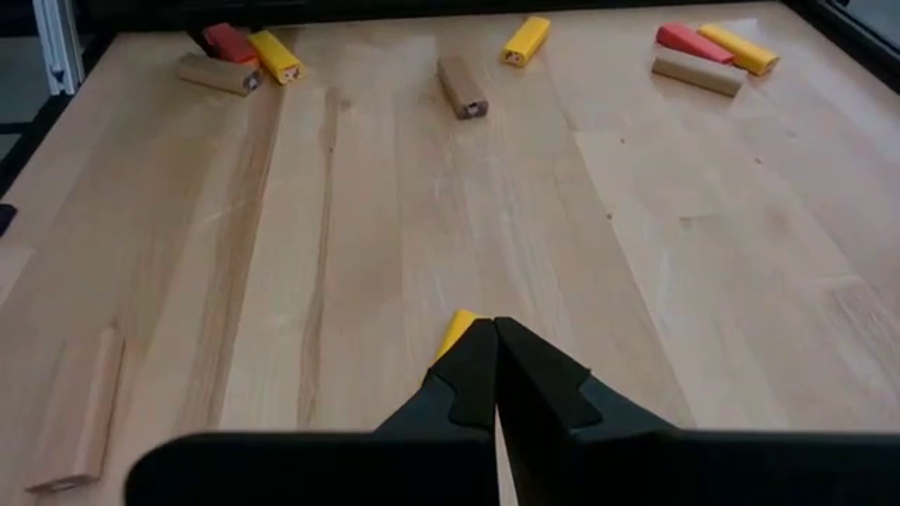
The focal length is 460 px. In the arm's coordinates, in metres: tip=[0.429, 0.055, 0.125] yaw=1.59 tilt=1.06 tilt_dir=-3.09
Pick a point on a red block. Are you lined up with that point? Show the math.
Red block: at (677, 35)
Where the gripper would land if lowered vertically: (489, 475)
Error right in the image ≈ 0.195 m
Error up in the image ≈ 0.378 m
Image right, in the arm's axes = (cos(yaw), sin(yaw)) = (cos(1.59), sin(1.59)) = (-0.019, 1.000)
Image up, in the arm's axes = (-sin(yaw), cos(yaw)) = (-1.000, -0.019)
Move = error right * image right + error up * image up = 0.195 * (-0.019, 1.000) + 0.378 * (-1.000, -0.019) = (-0.382, 0.188) m
New position = tip + move = (0.429, 0.055) + (-0.382, 0.188) = (0.047, 0.243) m
Distance to move = sqrt((-0.382)^2 + 0.188^2) = 0.426 m
Lined up (within 0.02 m)? 0.426 >= 0.02, so no
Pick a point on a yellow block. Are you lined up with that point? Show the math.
Yellow block: at (754, 58)
Where the gripper would land if lowered vertically: (489, 475)
Error right in the image ≈ 0.254 m
Error up in the image ≈ 0.340 m
Image right, in the arm's axes = (cos(yaw), sin(yaw)) = (cos(1.59), sin(1.59)) = (-0.019, 1.000)
Image up, in the arm's axes = (-sin(yaw), cos(yaw)) = (-1.000, -0.019)
Move = error right * image right + error up * image up = 0.254 * (-0.019, 1.000) + 0.340 * (-1.000, -0.019) = (-0.345, 0.248) m
New position = tip + move = (0.429, 0.055) + (-0.345, 0.248) = (0.084, 0.303) m
Distance to move = sqrt((-0.345)^2 + 0.248^2) = 0.425 m
Lined up (within 0.02 m)? 0.425 >= 0.02, so no
